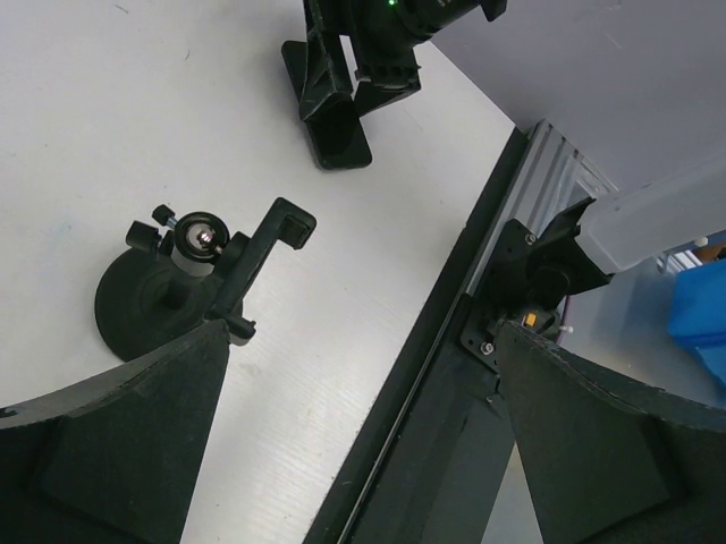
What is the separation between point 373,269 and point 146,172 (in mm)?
231

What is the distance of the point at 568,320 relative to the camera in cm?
58.2

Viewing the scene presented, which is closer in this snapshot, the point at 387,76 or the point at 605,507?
the point at 605,507

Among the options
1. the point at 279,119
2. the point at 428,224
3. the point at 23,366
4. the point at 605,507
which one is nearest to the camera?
the point at 605,507

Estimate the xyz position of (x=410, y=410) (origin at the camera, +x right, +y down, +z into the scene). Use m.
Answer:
(0.044, 0.131, 0.441)

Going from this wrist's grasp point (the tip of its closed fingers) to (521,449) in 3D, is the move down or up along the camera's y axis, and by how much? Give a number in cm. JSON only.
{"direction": "down", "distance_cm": 3.2}

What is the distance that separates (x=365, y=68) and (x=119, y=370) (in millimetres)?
361

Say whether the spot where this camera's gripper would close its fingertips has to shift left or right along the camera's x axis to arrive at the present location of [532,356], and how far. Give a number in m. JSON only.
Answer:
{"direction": "right", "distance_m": 0.046}

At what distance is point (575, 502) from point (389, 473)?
0.346 metres

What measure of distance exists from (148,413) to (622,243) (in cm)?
38.9

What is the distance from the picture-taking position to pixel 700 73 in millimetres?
541

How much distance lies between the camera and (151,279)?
35.4 cm

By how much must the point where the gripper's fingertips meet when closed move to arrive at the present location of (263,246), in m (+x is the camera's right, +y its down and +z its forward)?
(-0.048, -0.033, 0.069)

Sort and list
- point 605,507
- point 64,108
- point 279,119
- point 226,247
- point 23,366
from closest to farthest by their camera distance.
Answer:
point 605,507
point 226,247
point 23,366
point 64,108
point 279,119

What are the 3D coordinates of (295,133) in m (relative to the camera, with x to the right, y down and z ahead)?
(-0.074, -0.154, 0.467)

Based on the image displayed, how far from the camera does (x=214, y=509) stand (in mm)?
343

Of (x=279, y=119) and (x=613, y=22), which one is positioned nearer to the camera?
(x=279, y=119)

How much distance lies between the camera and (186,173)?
1.322ft

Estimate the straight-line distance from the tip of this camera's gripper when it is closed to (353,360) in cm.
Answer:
28.7

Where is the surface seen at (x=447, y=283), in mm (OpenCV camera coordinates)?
(93, 5, 507)

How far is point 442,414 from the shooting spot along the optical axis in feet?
1.489

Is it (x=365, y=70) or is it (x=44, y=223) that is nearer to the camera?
(x=44, y=223)

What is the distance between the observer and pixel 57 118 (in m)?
0.365

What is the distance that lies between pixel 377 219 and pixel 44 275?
304 mm

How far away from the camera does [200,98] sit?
42.9 centimetres

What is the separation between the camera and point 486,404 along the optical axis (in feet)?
1.576

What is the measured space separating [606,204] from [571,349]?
24.6 cm
